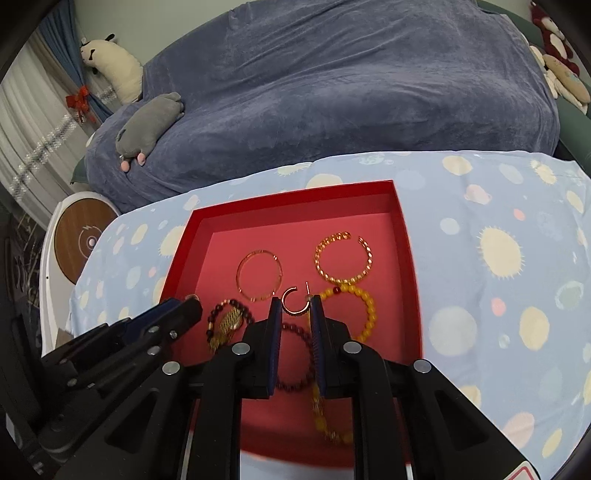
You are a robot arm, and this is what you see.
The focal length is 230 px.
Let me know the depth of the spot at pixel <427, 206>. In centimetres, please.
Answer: It's 23.1 cm away.
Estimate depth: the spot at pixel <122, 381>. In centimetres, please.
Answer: The spot at pixel <122, 381> sits about 5.6 cm away.
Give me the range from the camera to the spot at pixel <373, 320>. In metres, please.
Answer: Roughly 0.181 m from the viewpoint.
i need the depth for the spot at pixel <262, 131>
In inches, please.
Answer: Close to 26.2 in.
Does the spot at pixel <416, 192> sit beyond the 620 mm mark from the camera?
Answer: no
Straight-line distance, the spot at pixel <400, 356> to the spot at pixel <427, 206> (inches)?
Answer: About 6.6 in.
